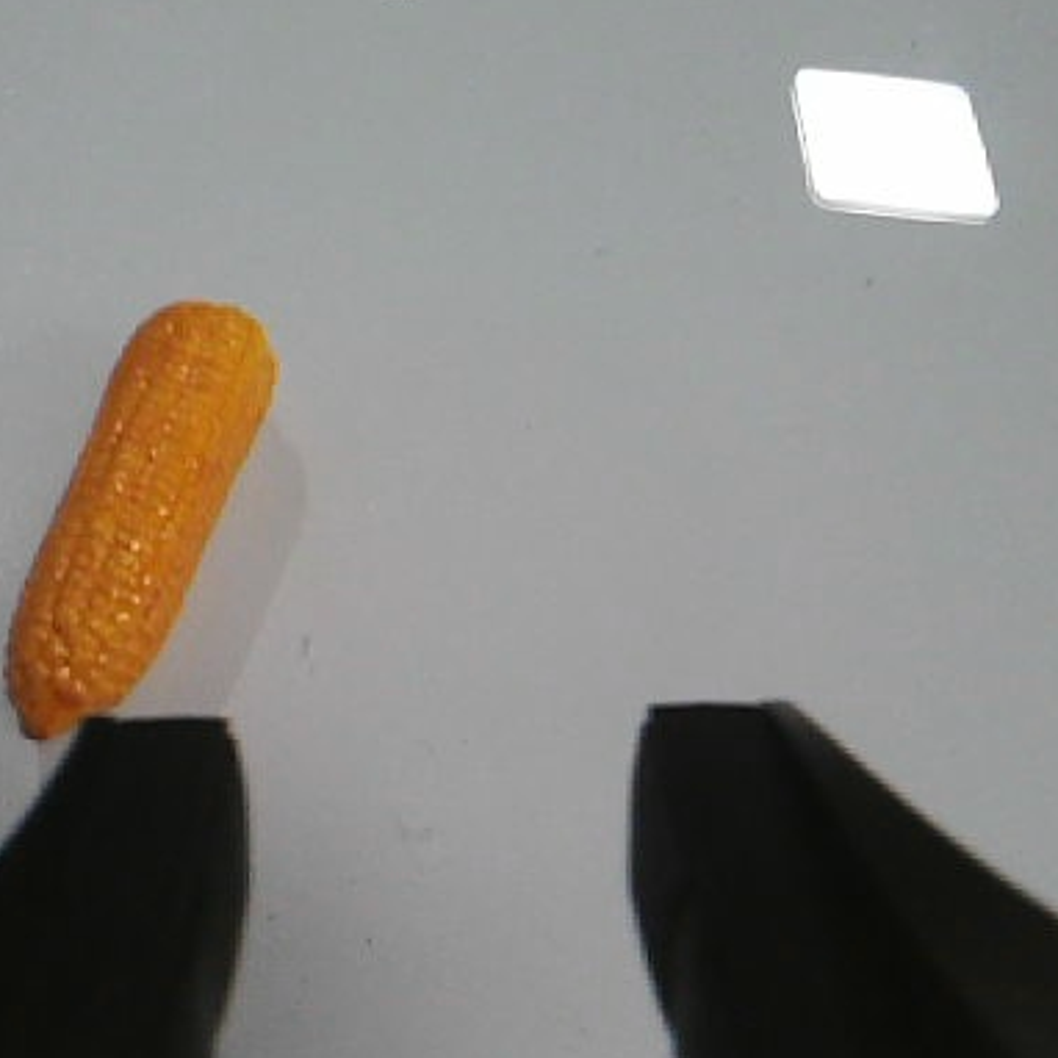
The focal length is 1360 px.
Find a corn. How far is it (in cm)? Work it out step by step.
Pixel: (186, 397)
Opposite edges: (40, 736), (227, 306)
Size in the image = sqrt((227 - 40)^2 + (736 - 306)^2) = 469 px
True size ≈ 12.9 cm
Depth = focal length * true size / size in the image = 1360 * 12.9 / 469 = 37.4 cm
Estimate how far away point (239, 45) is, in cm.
52.1
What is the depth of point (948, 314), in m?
0.486
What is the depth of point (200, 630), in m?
0.384
